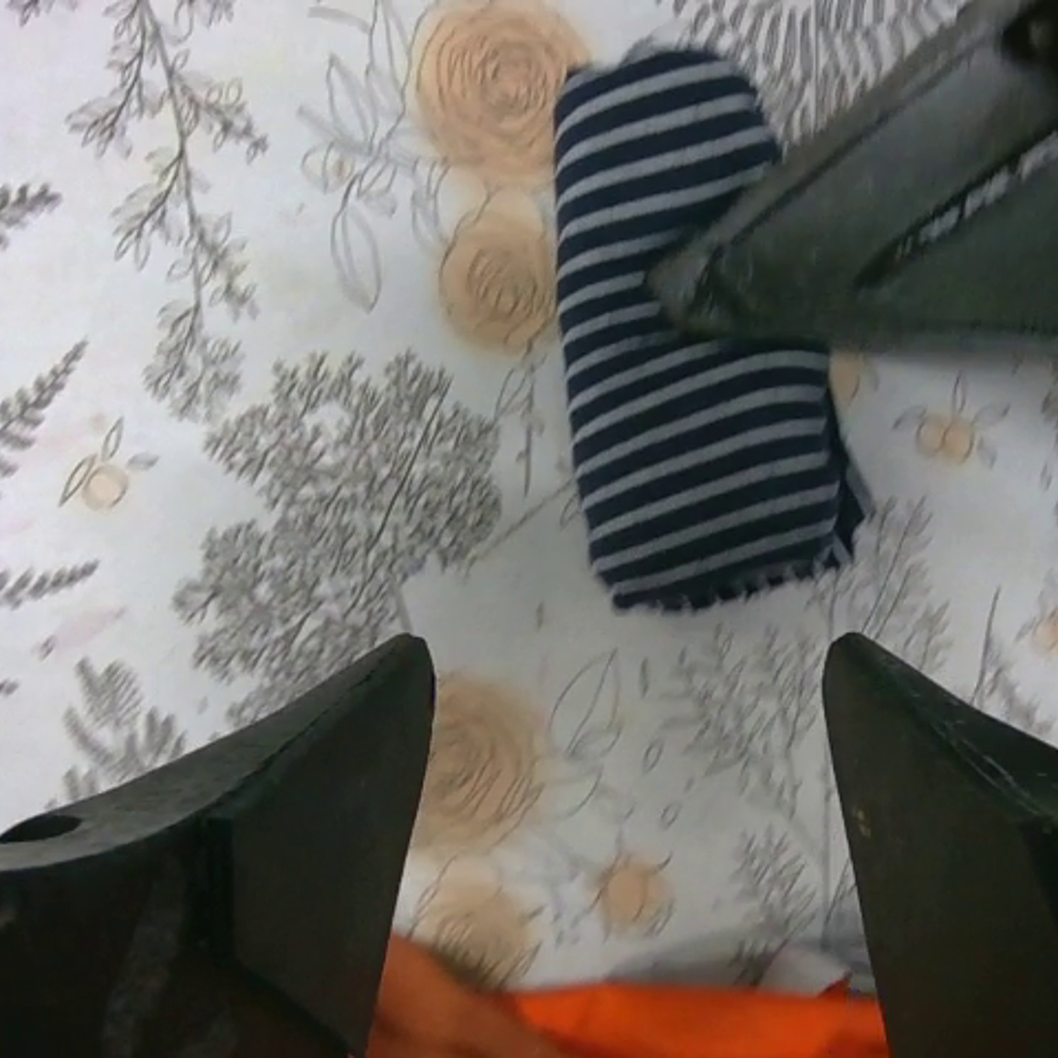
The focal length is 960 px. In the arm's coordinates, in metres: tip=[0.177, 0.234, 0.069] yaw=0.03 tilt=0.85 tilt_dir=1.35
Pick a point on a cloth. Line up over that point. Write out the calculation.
Cloth: pixel (715, 474)
Going straight down, the gripper lands at: (548, 605)
Gap right in the image ≈ 0.027 m
Gap up in the image ≈ 0.029 m
Image right, in the arm's axes = (cos(yaw), sin(yaw)) = (cos(0.03), sin(0.03)) = (1.000, 0.030)
Image up, in the arm's axes = (-sin(yaw), cos(yaw)) = (-0.030, 1.000)
Move = gap right × image right + gap up × image up = 0.027 × (1.000, 0.030) + 0.029 × (-0.030, 1.000) = (0.026, 0.030) m
New position = tip + move = (0.177, 0.234) + (0.026, 0.030) = (0.203, 0.264) m
Distance to move = √(0.026² + 0.030²) = 0.040 m
Lined up already (within 0.02 m)? 0.040 ≥ 0.02, so no
